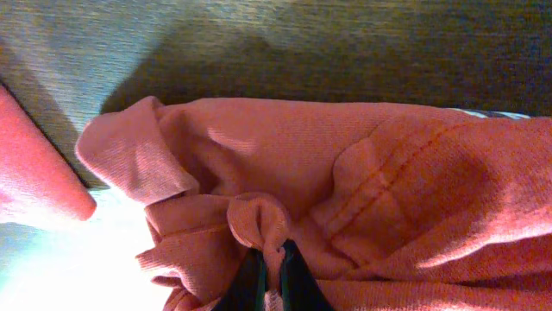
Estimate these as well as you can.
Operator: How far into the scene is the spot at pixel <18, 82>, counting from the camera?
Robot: 12.2cm
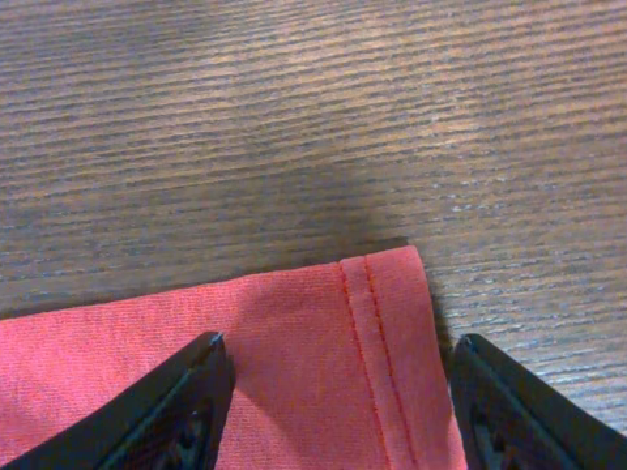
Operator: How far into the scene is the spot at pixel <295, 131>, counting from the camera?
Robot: 11.1cm
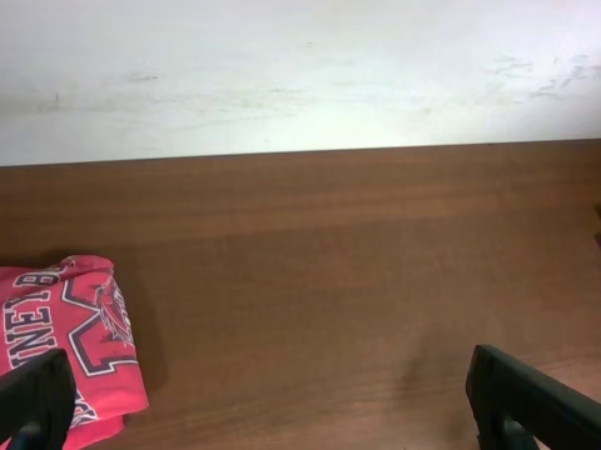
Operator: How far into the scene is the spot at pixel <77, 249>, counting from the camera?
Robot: 55.6cm
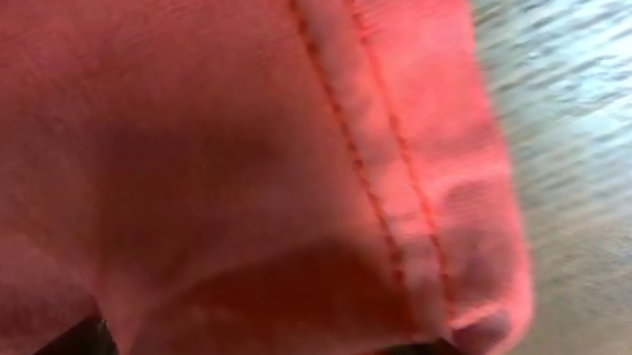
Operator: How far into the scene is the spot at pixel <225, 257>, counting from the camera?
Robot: 8.2cm
